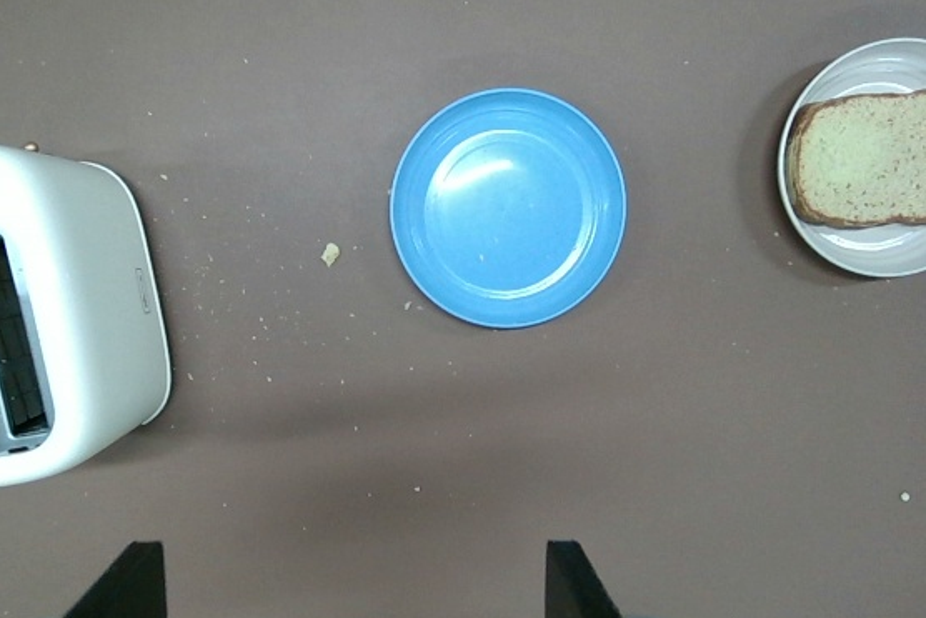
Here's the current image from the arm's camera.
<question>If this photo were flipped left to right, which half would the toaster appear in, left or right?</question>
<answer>right</answer>
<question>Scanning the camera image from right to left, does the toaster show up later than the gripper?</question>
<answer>yes</answer>
